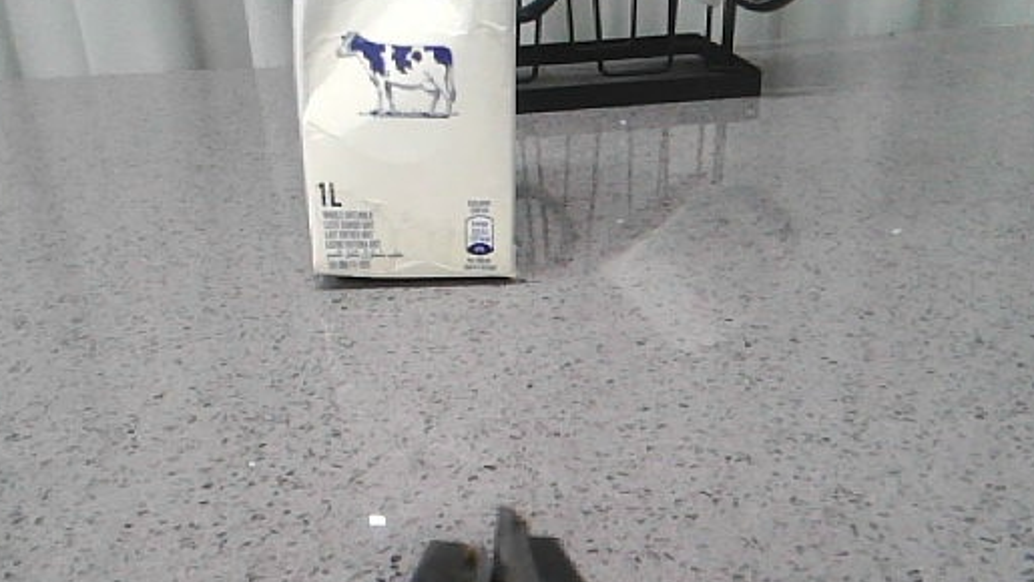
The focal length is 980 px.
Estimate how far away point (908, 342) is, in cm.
30.5
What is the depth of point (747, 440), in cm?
26.0
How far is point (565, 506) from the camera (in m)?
0.238
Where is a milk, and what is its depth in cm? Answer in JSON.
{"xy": [400, 25], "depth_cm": 31.5}
